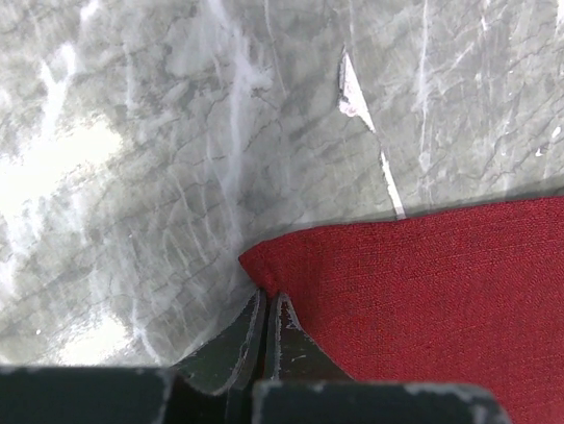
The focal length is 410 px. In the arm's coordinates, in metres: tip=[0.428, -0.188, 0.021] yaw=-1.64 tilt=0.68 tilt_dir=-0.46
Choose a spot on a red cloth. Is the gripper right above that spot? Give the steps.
Red cloth: pixel (498, 297)
Spot straight below the gripper: (268, 296)
Offset right in the image: about 0.106 m
Offset up in the image: about -0.010 m
Image right, in the arm's axes = (cos(yaw), sin(yaw)) = (cos(-1.64), sin(-1.64)) = (-0.069, -0.998)
Image up, in the arm's axes = (-sin(yaw), cos(yaw)) = (0.998, -0.069)
Move = offset right * image right + offset up * image up = 0.106 * (-0.069, -0.998) + (-0.010) * (0.998, -0.069) = (-0.017, -0.105) m
Goal = tip + move = (0.428, -0.188) + (-0.017, -0.105) = (0.411, -0.293) m
Distance to move = sqrt((-0.017)^2 + (-0.105)^2) = 0.106 m
Lined up (within 0.02 m)? 0.106 >= 0.02, so no
